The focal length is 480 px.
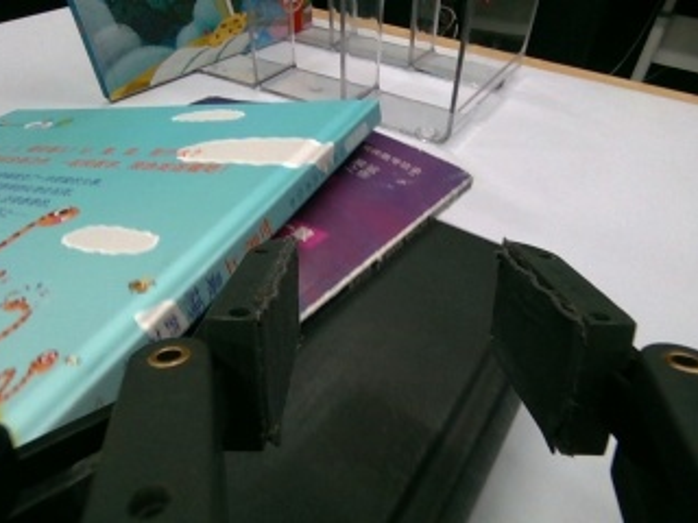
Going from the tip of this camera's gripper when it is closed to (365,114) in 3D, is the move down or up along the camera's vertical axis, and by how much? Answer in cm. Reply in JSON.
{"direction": "up", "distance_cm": 6.7}

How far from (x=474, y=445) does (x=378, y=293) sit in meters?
0.057

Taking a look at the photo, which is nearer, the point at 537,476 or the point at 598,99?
the point at 537,476

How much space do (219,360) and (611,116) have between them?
1.172 ft

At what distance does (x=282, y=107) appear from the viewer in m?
0.215

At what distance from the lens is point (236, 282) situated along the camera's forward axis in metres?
0.082

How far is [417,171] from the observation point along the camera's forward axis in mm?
199

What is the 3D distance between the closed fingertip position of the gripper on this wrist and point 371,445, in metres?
0.041

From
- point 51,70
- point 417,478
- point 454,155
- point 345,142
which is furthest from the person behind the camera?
point 51,70

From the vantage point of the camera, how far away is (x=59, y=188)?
0.187m

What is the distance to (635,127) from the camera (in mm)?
325

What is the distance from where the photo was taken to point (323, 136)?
7.08 inches

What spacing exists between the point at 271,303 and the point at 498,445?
92mm

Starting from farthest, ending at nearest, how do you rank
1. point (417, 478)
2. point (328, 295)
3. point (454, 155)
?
point (454, 155) → point (328, 295) → point (417, 478)

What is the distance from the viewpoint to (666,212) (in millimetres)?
254

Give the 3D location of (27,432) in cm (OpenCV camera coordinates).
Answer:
(-5.8, 3.1, 8.7)

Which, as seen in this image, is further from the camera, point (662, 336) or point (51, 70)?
point (51, 70)

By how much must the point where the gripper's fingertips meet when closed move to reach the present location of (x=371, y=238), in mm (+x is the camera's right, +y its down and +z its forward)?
(-3, -15, 55)

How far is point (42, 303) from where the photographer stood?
0.407 feet

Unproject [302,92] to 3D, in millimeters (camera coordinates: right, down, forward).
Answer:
(-35, -125, 352)

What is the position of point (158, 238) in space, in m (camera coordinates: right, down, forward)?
(-0.056, -0.007, 0.140)

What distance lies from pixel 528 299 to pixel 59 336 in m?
0.104

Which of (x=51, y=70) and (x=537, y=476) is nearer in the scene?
(x=537, y=476)

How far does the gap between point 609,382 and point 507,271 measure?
1.11 inches

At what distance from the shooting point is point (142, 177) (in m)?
0.180

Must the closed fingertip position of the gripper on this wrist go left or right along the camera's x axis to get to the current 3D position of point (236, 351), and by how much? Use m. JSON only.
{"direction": "left", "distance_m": 0.028}

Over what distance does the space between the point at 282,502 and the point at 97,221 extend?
108 mm
